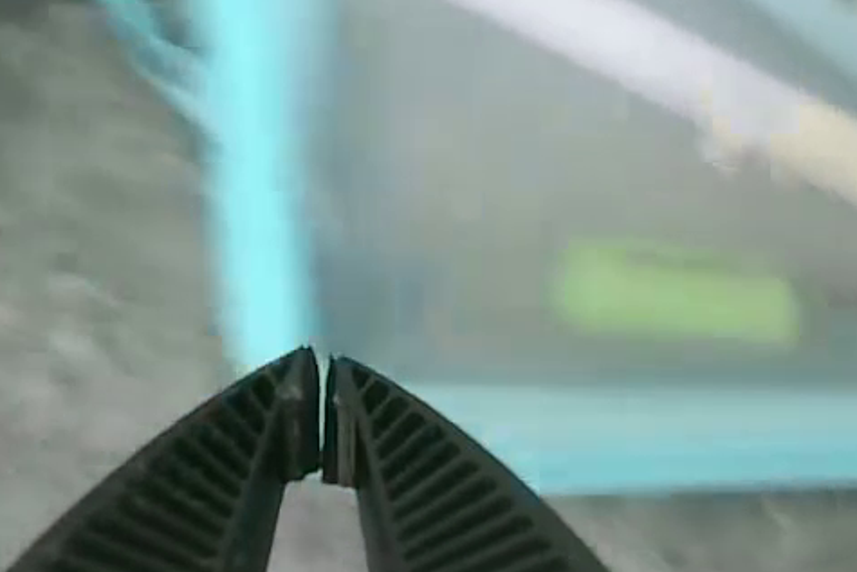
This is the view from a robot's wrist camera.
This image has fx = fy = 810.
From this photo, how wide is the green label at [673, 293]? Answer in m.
0.018 meters.
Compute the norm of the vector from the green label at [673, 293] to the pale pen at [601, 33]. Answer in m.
0.050 meters.
